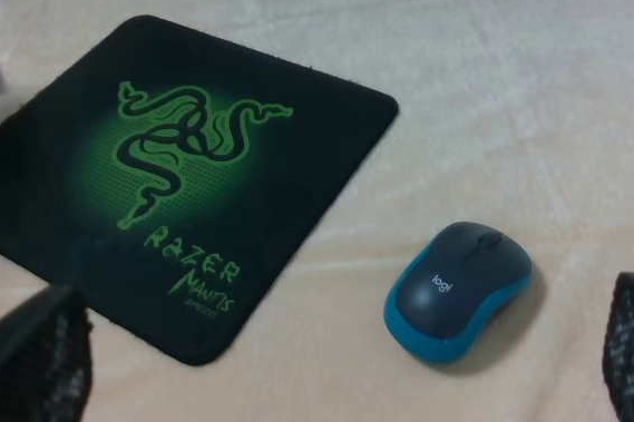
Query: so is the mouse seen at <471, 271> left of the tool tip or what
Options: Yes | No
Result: No
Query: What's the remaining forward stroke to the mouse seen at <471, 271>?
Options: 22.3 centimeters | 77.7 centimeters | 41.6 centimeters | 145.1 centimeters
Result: 22.3 centimeters
